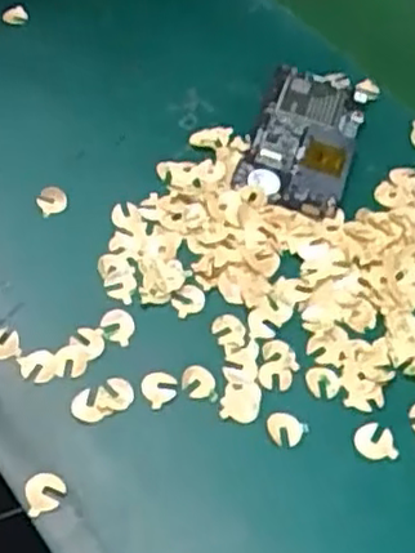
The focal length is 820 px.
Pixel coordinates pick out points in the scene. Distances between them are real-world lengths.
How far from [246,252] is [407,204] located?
10.6 centimetres

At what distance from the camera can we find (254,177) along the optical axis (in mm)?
482

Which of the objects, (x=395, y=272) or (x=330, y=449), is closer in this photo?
(x=330, y=449)

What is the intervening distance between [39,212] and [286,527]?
0.213 m

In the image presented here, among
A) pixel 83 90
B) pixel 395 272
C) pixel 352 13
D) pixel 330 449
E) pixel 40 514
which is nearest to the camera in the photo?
pixel 40 514

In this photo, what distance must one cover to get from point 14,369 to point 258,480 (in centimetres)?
13.0

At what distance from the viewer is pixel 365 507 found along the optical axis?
395 mm

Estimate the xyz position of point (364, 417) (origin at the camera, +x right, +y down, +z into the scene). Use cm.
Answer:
(7.8, 6.9, 41.5)

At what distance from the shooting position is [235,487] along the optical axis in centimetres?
38.9

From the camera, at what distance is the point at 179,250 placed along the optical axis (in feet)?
1.485

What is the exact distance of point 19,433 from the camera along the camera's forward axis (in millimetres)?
383

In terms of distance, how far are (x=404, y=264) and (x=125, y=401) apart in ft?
0.572

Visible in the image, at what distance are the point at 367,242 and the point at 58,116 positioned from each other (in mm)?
204

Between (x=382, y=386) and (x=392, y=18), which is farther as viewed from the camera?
(x=392, y=18)

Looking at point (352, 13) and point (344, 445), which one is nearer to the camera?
point (344, 445)

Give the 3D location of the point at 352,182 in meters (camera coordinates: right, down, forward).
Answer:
(0.086, -0.056, 0.487)

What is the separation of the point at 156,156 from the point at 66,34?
0.403ft

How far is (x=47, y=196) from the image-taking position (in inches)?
17.93

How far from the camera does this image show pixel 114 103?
1.772 ft

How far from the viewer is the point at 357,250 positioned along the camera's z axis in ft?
1.516

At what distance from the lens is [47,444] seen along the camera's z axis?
382 millimetres

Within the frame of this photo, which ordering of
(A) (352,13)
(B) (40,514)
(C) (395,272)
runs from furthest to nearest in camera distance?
(A) (352,13) > (C) (395,272) > (B) (40,514)

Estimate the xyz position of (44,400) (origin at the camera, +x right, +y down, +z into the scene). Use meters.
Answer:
(-0.079, 0.060, 0.398)
